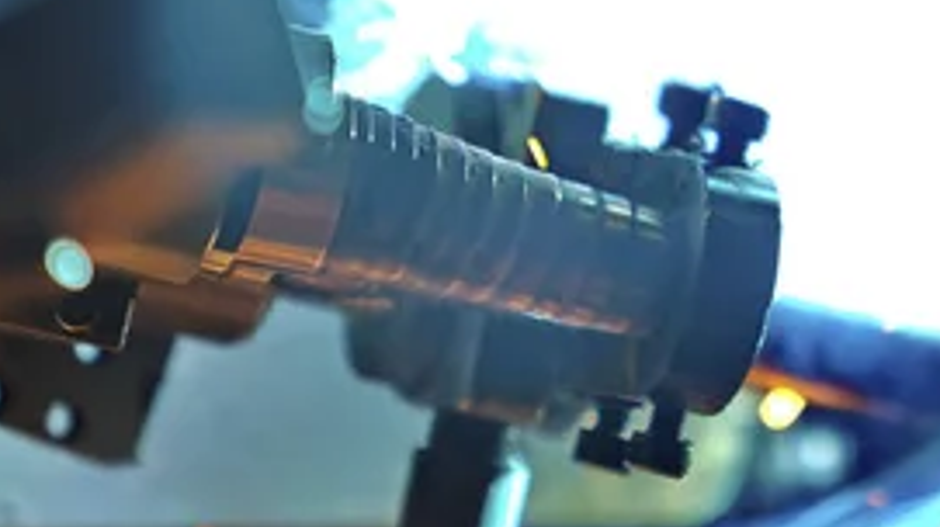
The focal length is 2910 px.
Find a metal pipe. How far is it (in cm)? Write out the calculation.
Pixel: (463, 227)
Edge pixels: (234, 199), (698, 254)
Span in the image = √((698 - 234)² + (254 - 199)²) = 467 px
Actual span ≈ 12.0 cm
Distance = focal length × actual span / span in the image = 2910 × 12.0 / 467 = 74.8 cm
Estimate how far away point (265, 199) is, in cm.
68.4
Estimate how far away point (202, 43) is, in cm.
64.1
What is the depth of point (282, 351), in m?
0.915
